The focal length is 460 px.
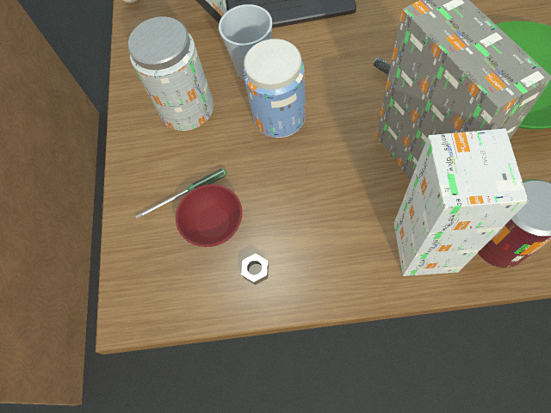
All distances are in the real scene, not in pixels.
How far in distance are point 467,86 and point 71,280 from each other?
3.790 ft

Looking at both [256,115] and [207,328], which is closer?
[207,328]

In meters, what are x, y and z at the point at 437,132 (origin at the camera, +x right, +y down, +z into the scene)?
(0.181, -0.083, 0.517)

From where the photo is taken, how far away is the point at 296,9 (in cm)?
77.7

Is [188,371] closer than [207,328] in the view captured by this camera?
No

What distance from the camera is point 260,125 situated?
67.1cm

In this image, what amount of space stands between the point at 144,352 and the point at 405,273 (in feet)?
3.041

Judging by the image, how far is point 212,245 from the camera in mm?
595

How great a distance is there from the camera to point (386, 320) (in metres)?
1.253

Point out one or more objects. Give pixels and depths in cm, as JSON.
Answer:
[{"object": "box", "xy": [457, 200], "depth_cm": 39.5}, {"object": "cup", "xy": [244, 30], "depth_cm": 71.2}, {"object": "bowl", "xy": [208, 215], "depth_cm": 64.3}, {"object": "screwdriver", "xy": [193, 186], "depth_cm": 65.4}]

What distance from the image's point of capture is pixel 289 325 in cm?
57.6

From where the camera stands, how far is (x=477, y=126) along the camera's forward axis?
448mm

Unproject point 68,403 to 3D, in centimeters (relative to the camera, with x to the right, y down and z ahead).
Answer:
(-52.1, 49.5, 116.6)

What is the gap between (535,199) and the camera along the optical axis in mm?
488

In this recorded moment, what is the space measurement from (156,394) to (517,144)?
1050 mm

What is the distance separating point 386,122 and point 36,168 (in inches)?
36.52

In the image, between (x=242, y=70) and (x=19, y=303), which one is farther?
(x=19, y=303)

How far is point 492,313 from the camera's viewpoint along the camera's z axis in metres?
1.237
